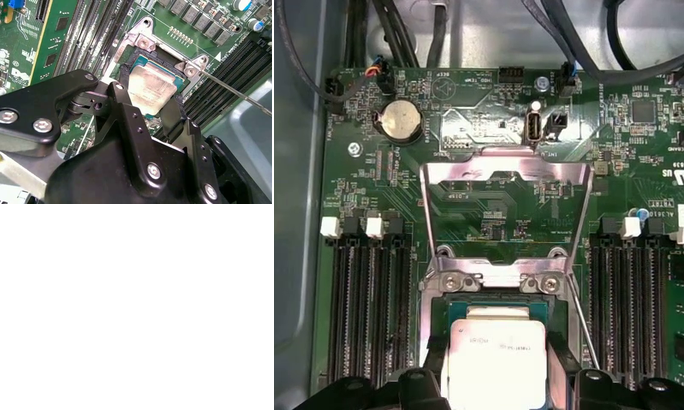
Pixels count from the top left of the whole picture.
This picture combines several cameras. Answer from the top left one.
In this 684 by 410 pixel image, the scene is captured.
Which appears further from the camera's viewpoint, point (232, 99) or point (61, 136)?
point (61, 136)

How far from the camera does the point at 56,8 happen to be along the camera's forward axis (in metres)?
0.098

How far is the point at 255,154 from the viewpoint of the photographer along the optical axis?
135 millimetres

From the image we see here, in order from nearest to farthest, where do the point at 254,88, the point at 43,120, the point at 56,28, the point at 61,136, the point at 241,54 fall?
the point at 43,120, the point at 56,28, the point at 241,54, the point at 254,88, the point at 61,136

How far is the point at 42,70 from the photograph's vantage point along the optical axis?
0.413 feet

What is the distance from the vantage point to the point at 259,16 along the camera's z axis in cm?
12.0

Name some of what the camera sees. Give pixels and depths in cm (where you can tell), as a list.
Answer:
- green expansion card (56, 38): 11.6 cm
- cpu (151, 85): 14.2 cm
- thin wire locking lever (237, 95)

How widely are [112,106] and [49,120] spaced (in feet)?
0.127

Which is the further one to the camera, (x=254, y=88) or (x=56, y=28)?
(x=254, y=88)

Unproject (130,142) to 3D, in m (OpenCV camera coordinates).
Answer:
(-0.002, 0.017, 0.070)

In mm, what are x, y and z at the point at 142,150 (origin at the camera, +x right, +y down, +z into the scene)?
(3, 20, 68)

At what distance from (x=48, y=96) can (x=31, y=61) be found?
0.312ft

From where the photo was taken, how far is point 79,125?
0.625 ft

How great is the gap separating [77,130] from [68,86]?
121 millimetres

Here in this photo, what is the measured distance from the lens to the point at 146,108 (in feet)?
0.514

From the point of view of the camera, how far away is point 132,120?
0.081m

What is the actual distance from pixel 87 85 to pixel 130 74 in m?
0.048

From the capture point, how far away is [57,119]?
67 mm
